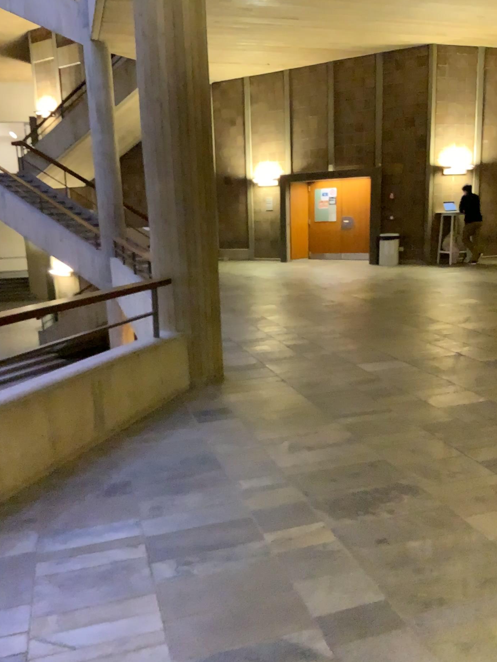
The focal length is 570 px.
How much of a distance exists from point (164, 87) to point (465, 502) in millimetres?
3383

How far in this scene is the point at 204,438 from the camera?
3.56 m

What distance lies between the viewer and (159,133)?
4.21 meters

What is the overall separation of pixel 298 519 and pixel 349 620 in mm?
661

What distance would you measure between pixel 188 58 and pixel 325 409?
2.81 m

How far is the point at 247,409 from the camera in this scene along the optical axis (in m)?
4.03

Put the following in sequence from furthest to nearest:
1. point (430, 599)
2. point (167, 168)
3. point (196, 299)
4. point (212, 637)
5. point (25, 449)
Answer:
point (196, 299), point (167, 168), point (25, 449), point (430, 599), point (212, 637)

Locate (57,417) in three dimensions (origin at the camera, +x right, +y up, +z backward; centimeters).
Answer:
(-109, -49, -326)

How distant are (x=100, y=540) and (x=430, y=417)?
229 centimetres

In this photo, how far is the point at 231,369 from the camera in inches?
195

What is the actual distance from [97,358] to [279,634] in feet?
7.37

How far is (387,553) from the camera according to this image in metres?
2.34

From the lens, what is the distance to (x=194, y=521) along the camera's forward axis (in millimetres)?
2623

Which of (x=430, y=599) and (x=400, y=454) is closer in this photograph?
(x=430, y=599)

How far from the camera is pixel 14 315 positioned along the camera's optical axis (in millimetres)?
3034

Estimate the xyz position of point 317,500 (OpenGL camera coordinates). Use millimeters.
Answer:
(334, -822, -2777)

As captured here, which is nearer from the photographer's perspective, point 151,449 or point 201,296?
point 151,449

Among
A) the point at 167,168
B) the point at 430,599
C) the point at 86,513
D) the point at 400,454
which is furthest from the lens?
the point at 167,168

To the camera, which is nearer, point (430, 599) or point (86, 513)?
point (430, 599)

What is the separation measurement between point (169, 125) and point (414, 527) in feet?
10.5

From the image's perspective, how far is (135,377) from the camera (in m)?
3.99

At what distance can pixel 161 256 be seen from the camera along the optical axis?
14.3 feet

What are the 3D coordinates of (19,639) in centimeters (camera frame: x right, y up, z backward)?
(-78, -105, -194)
